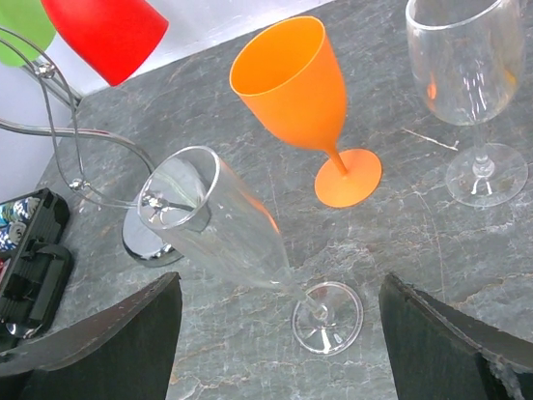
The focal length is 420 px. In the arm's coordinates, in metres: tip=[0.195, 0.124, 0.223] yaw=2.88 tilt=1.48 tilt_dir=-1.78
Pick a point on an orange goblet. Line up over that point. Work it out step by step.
Orange goblet: pixel (285, 86)
Going straight down, the gripper lands at: (417, 397)
Error right in the image ≈ -0.026 m
Error up in the image ≈ 0.183 m
Image right, in the arm's axes = (cos(yaw), sin(yaw)) = (cos(2.88), sin(2.88)) = (-0.966, 0.259)
Image up, in the arm's axes = (-sin(yaw), cos(yaw)) = (-0.259, -0.966)
Move = error right × image right + error up × image up = -0.026 × (-0.966, 0.259) + 0.183 × (-0.259, -0.966) = (-0.022, -0.184) m
New position = tip + move = (0.195, 0.124) + (-0.022, -0.184) = (0.173, -0.060) m
Length of the move = √((-0.022)² + (-0.184)²) = 0.185 m
Lined up already (within 0.02 m)? 0.185 ≥ 0.02, so no
